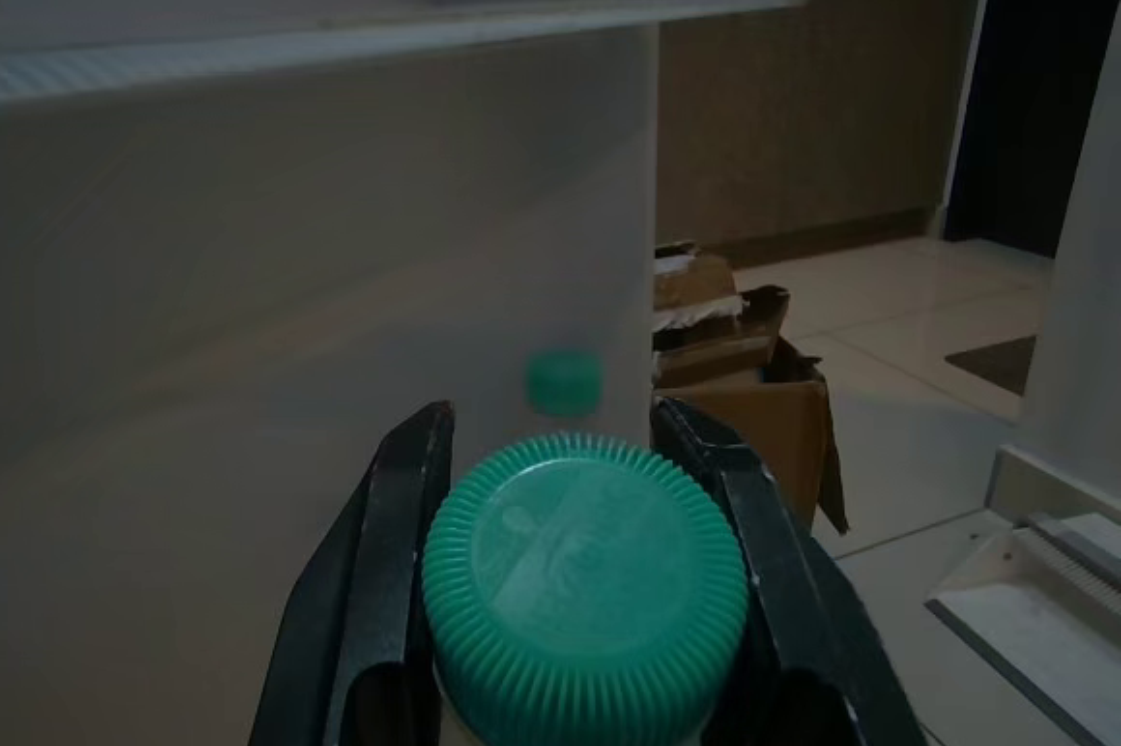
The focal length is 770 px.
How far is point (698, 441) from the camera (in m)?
0.088
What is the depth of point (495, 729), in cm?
6.4
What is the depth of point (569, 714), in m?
0.061
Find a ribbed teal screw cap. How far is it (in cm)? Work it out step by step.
Pixel: (582, 569)
Edge pixels: (436, 637), (743, 576)
Span in pixels = sqrt((743 - 436)**2 + (637 - 576)**2) = 313 px
Physical span ~ 2.8 cm
Distance from the camera = focal length * physical span / span in pixels = 770 * 2.8 / 313 = 6.9 cm
